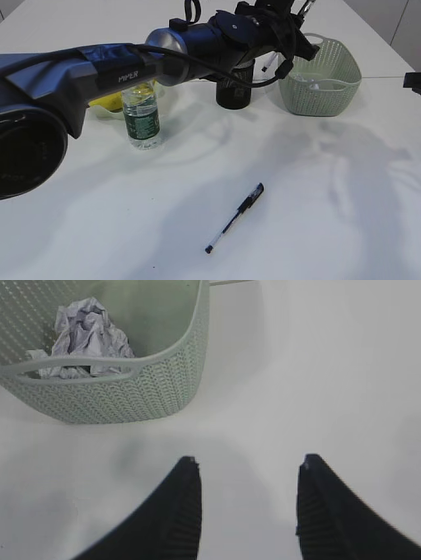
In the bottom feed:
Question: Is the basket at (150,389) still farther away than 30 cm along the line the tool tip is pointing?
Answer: no

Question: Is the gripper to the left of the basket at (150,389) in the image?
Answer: no

